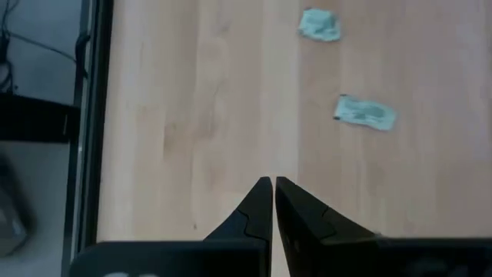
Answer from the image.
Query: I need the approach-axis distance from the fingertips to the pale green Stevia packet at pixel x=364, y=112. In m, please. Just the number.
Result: 0.170
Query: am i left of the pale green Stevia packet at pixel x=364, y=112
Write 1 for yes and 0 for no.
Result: 1
